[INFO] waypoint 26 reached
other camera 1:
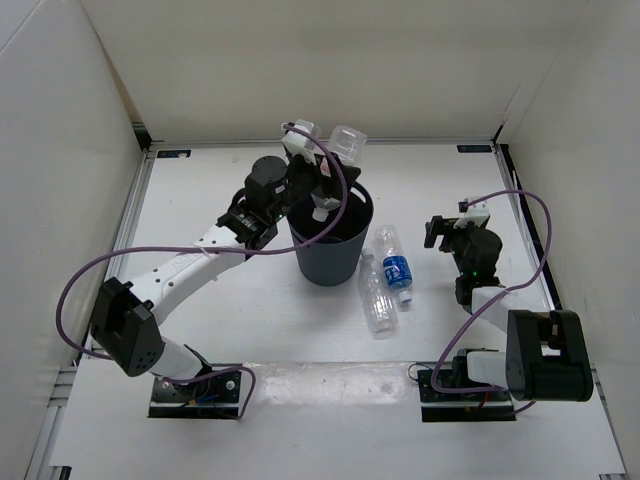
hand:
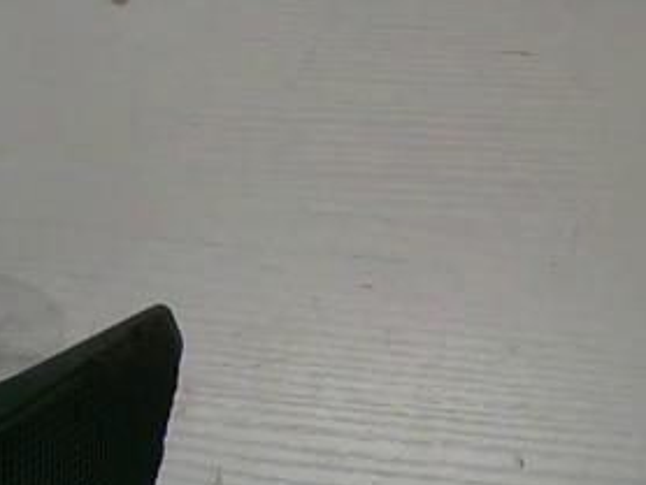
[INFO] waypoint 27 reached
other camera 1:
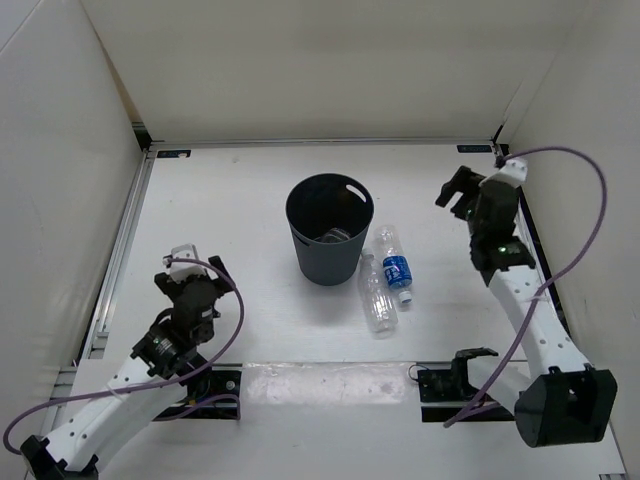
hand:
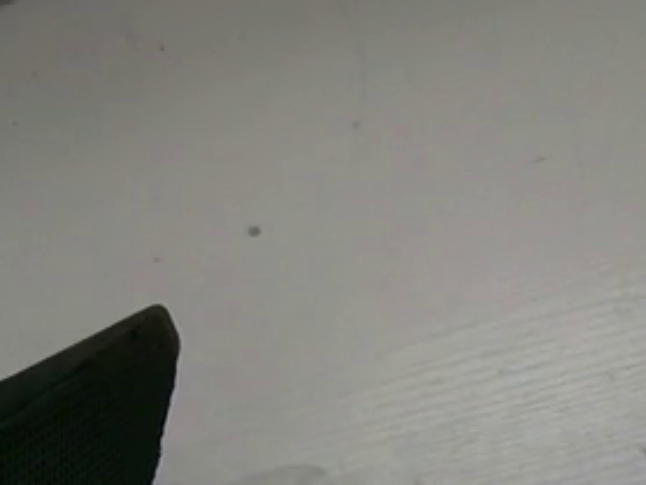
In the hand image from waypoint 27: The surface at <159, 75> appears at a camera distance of 531 mm.
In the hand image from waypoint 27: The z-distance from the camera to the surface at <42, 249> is 521 mm.
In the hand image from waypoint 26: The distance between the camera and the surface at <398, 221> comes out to 282 mm.
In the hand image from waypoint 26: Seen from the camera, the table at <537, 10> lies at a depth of 313 mm.
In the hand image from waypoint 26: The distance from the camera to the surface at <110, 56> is 329 mm.
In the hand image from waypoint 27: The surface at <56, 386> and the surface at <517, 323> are 300 mm apart.
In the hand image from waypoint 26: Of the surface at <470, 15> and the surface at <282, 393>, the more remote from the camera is the surface at <470, 15>.
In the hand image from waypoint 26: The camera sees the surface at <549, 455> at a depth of 241 mm.
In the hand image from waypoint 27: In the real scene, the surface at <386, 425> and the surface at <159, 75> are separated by 249 mm, point to point.
